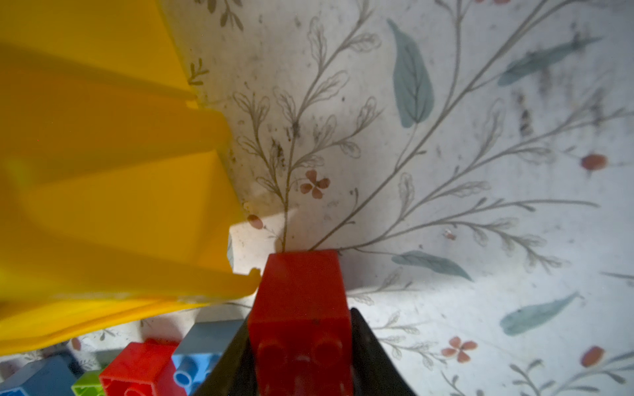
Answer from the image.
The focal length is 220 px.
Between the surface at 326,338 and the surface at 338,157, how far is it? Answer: roughly 0.06 m
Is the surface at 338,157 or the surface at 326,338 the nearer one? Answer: the surface at 326,338
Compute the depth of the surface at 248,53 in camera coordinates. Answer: roughly 0.09 m
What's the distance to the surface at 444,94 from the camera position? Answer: roughly 0.08 m
